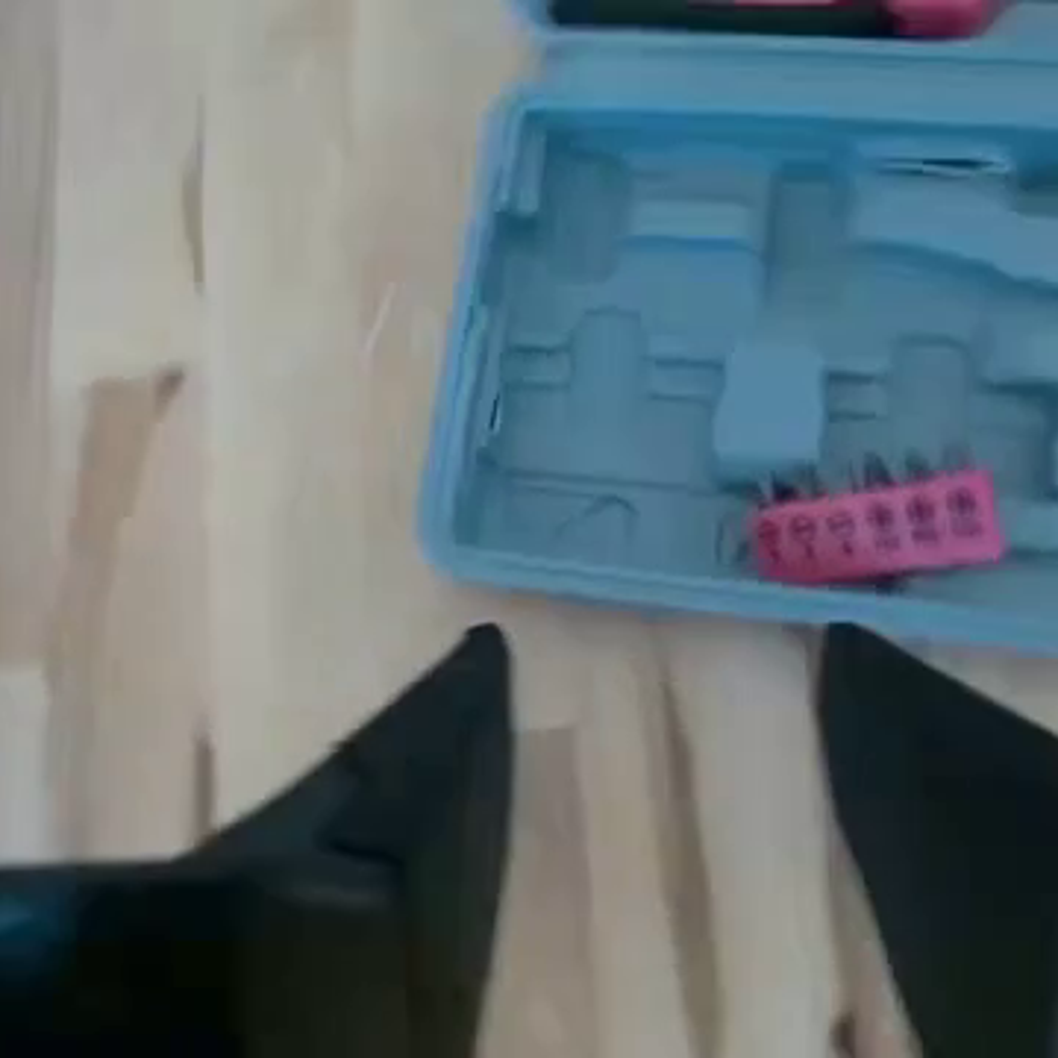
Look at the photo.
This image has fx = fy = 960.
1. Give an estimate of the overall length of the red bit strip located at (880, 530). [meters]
close to 0.050 m
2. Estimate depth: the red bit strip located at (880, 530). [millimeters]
Somewhere near 197 mm.
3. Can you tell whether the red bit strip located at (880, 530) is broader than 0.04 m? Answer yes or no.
No.
